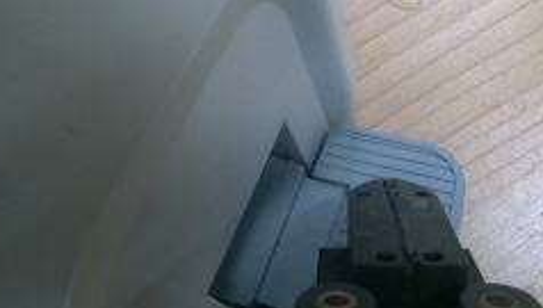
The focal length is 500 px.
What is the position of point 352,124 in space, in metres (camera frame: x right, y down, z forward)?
(0.023, -0.008, 0.140)

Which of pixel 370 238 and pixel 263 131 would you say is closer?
pixel 370 238

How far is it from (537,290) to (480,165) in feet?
0.12

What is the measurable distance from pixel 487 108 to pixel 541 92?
1.6 cm

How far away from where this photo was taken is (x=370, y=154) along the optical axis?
12.6 cm

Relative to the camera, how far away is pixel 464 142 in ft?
0.43

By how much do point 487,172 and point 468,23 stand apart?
5.3 centimetres

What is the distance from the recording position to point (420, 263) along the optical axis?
0.234 feet

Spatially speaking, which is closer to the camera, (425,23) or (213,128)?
(213,128)

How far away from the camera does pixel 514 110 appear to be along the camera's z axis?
13.1 centimetres

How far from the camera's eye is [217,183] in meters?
0.09

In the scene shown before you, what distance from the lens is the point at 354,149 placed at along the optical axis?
12.8 cm

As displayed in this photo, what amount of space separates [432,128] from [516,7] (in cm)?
5.1

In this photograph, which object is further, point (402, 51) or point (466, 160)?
point (402, 51)

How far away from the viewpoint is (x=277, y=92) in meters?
0.10

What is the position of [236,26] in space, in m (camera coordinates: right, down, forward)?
(-0.005, -0.020, 0.080)

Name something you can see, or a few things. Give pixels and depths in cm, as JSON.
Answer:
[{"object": "grey pedal", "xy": [391, 156], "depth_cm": 12.2}]

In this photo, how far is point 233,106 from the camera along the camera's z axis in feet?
0.29
